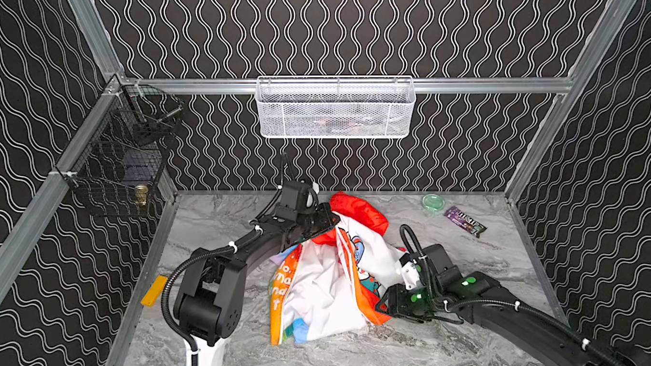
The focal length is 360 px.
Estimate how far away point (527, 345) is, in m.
0.603
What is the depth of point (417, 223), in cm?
114.6
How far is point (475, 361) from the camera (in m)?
0.869
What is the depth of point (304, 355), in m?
0.880
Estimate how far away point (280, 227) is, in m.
0.730
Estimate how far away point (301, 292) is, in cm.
95.4
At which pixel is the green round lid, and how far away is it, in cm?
(435, 204), 118.0 cm
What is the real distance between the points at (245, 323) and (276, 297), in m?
0.104
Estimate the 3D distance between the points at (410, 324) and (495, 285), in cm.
37.3
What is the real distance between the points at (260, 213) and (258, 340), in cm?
33.1
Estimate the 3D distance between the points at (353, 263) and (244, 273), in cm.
41.7
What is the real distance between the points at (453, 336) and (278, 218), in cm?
53.8
